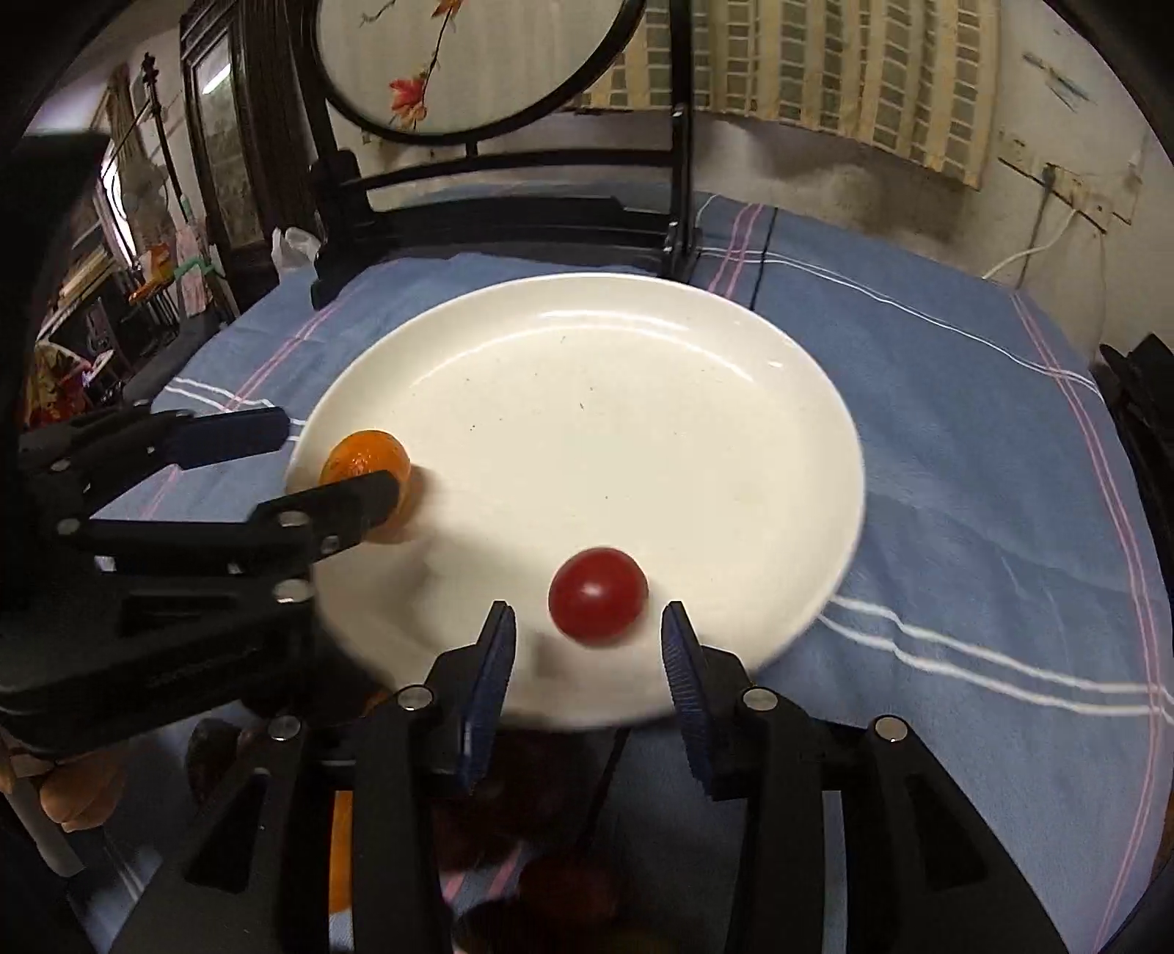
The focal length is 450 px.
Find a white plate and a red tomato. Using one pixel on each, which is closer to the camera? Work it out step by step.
White plate: at (569, 415), depth ≈ 22.3 cm
Red tomato: at (596, 597), depth ≈ 13.5 cm
Depths: 13.5 < 22.3
Closer to the camera: red tomato
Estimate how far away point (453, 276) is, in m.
0.343
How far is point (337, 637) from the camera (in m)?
0.126
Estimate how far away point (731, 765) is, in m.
0.065
